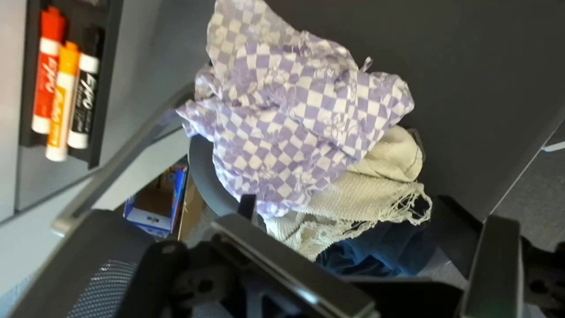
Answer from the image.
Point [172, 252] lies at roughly ten centimetres from the camera.
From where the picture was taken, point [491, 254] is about ten centimetres away.
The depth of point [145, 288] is nine centimetres.
